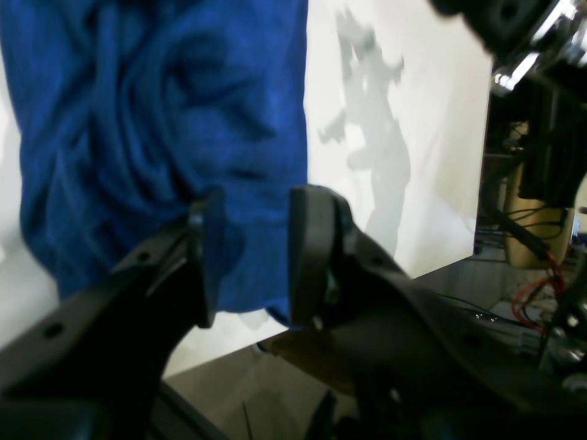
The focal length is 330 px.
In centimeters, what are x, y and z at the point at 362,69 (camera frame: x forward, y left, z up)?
(30.9, -6.2, 13.6)

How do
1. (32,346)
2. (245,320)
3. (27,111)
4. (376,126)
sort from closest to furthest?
(32,346) < (27,111) < (245,320) < (376,126)

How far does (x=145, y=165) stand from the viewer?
13.4cm

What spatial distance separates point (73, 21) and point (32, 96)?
3.4cm

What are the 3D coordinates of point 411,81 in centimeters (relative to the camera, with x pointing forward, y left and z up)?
(38.1, -13.0, 15.3)

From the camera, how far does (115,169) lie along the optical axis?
131 millimetres

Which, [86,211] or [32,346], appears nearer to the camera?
[32,346]

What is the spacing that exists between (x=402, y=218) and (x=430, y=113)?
0.142 metres

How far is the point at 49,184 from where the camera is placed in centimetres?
12.8

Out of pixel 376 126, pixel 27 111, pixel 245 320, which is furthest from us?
pixel 376 126

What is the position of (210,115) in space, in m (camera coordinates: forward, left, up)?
(0.142, 0.036, 0.045)

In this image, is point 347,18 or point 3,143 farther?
point 347,18

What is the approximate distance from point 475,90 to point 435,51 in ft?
0.553

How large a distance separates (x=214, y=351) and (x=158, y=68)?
0.567 feet

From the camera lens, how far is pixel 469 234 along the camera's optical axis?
0.618 metres

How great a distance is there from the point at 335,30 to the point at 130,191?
0.225 meters

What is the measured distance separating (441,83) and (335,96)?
9.07 inches

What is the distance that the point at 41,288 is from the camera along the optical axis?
140 millimetres

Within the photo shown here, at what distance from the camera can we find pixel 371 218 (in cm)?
34.7

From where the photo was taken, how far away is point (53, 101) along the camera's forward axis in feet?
0.408

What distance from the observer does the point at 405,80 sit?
37.1cm

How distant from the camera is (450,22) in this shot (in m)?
0.436
